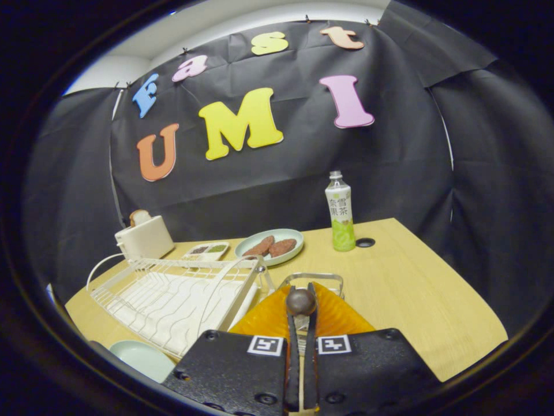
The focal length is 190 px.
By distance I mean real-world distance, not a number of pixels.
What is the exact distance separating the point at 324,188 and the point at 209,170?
49.7 cm

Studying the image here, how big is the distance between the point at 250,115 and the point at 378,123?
0.53m

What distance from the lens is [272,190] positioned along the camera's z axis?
742 mm

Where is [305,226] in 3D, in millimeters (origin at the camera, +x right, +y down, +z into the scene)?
(116, 85, 752)

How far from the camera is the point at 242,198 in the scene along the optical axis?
2.533ft

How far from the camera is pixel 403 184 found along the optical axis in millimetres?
622

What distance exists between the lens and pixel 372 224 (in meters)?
0.52

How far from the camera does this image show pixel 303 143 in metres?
0.68

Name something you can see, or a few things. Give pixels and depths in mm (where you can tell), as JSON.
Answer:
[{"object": "dark brown round-ended spoon", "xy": [301, 301]}, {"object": "basket", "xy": [336, 284]}, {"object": "white wire dish rack", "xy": [176, 297]}, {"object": "green-labelled drink bottle", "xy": [340, 212], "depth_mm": 400}, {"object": "pale green round plate", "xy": [145, 359]}, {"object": "small divided tray", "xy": [207, 250], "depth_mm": 602}]

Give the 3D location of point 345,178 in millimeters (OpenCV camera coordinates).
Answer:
(260, -131, 675)

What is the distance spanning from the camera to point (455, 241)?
0.53 meters

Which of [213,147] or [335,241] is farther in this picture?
[213,147]

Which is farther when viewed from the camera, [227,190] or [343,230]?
[227,190]

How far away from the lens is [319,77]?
600mm

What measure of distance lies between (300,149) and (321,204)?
0.849ft

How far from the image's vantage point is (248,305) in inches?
10.82

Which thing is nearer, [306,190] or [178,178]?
[306,190]

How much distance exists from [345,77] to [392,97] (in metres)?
0.23
